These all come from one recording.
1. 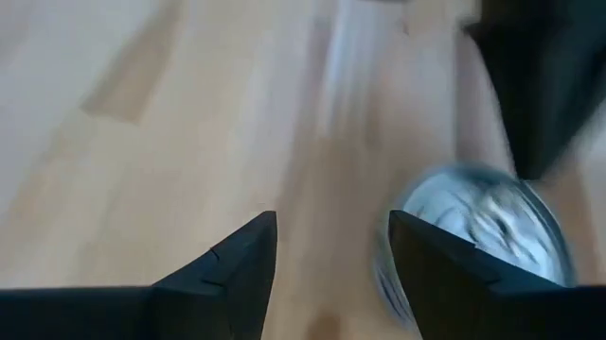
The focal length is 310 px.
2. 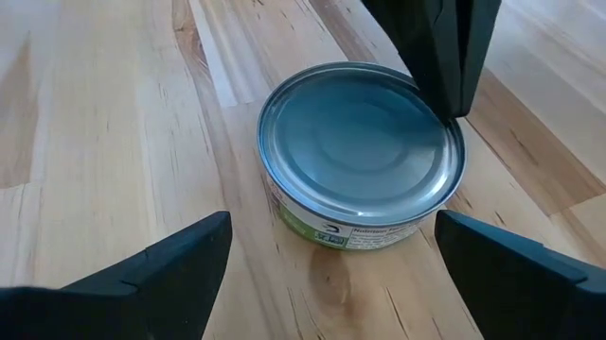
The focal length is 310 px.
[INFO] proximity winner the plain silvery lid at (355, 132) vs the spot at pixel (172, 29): The plain silvery lid at (355, 132)
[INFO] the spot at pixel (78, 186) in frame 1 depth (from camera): 0.15 m
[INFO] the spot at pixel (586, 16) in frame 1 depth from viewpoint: 0.10 m
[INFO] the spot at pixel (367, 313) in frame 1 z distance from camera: 0.15 m
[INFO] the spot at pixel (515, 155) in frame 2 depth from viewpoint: 0.17 m
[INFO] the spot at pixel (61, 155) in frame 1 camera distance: 0.15 m
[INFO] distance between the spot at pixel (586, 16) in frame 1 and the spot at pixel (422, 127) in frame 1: 0.10 m
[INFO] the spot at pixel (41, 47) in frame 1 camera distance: 0.17 m
